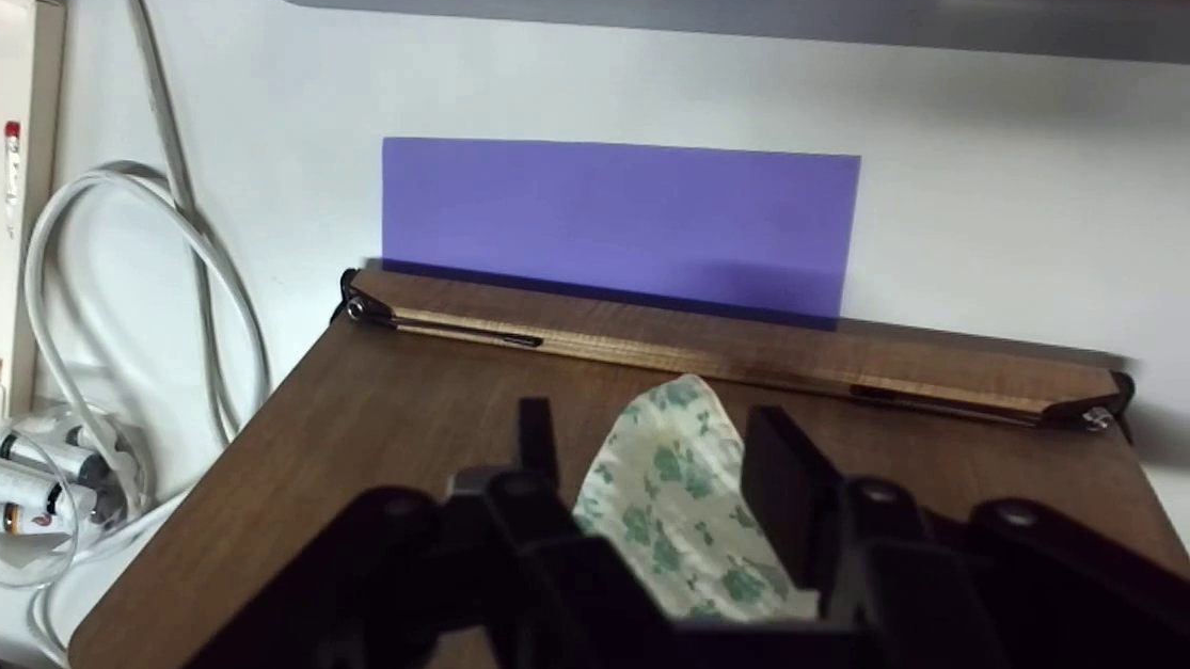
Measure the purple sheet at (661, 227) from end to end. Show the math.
True size ≈ 26.1 cm
Opposite edges: (383, 214), (849, 237)
Apparent size = √((849 − 383)² + (237 − 214)²) = 467 px
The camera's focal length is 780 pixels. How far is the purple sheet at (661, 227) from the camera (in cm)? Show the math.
Depth = focal length × true size / apparent size = 780 × 26.1 / 467 = 43.6 cm
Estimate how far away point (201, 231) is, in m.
0.50
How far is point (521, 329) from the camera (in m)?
0.42
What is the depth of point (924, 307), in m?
0.41
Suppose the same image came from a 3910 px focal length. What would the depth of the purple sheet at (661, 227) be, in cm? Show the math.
Depth = focal length × true size / apparent size = 3910 × 26.1 / 467 = 218.5 cm
